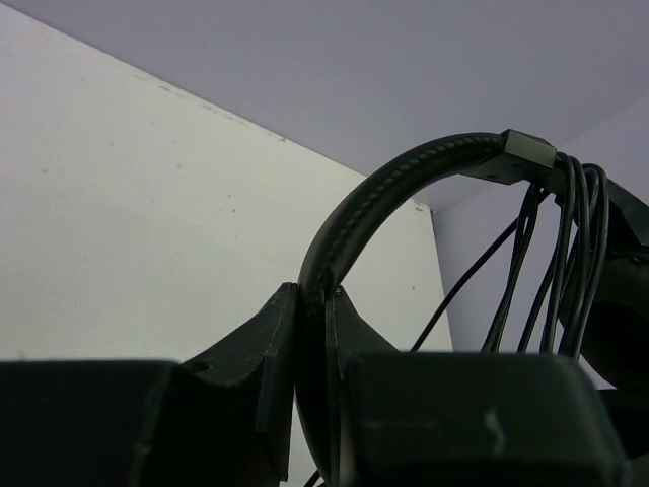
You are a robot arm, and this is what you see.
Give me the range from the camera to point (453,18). about 58.1 centimeters
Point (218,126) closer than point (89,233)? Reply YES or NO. NO
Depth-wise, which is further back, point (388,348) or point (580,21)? point (580,21)
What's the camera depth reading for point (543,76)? about 67.3 centimeters
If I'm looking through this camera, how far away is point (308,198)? about 77.4 centimeters
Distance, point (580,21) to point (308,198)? about 51.6 centimeters
